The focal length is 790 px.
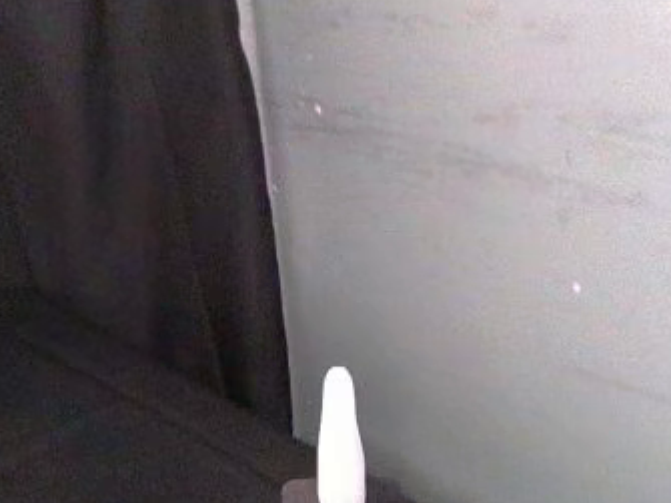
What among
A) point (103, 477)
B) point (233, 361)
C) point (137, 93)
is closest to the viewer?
point (103, 477)

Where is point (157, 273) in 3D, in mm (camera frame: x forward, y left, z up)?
(976, 223, -27)

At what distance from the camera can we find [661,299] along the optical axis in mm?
712

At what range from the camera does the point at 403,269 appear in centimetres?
91.2

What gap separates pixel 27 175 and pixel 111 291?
184mm

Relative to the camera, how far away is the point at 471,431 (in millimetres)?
941

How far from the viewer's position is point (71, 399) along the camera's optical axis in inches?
26.75

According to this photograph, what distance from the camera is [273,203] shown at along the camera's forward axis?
40.31 inches

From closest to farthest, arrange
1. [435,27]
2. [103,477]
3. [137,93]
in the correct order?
[103,477], [435,27], [137,93]

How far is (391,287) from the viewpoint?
0.937 meters

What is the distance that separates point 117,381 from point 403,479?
0.502 m

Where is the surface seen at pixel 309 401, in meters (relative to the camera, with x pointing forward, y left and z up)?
(1.146, 0.039, -0.215)

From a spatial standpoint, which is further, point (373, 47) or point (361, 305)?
point (361, 305)

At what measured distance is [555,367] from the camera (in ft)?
2.697

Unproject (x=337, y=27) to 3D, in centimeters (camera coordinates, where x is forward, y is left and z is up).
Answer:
(83.1, -0.2, 23.9)

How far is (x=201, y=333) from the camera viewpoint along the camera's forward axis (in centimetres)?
102.9

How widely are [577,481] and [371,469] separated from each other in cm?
32.5

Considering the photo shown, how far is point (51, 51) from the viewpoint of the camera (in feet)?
2.653

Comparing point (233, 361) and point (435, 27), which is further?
point (233, 361)

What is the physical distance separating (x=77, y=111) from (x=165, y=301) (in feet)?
0.889

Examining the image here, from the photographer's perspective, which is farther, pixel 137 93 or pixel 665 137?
pixel 137 93

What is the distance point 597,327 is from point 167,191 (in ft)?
1.652

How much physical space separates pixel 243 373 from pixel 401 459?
241mm
